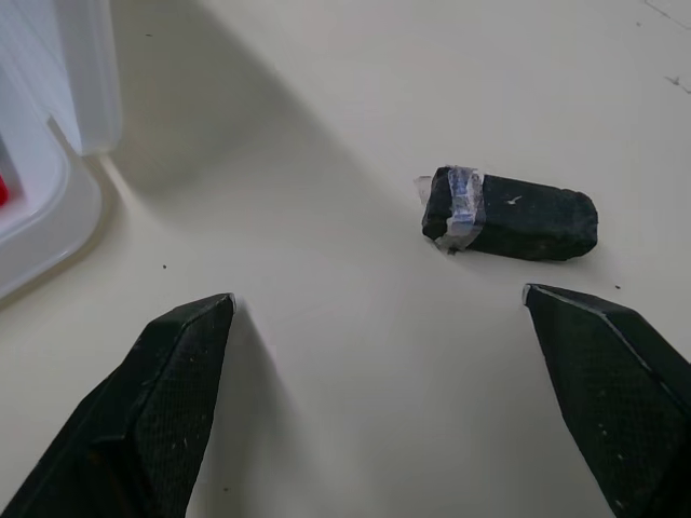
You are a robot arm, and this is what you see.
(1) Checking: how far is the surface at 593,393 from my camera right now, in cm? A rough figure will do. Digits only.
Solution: 7
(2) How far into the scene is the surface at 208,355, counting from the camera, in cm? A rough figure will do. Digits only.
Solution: 8
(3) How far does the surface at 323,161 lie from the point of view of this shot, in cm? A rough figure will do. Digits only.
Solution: 13
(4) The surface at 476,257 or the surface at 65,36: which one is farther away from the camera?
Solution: surface at 476,257
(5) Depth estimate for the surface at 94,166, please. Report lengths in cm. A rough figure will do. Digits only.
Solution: 13
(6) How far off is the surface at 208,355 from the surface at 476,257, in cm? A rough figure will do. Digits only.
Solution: 7
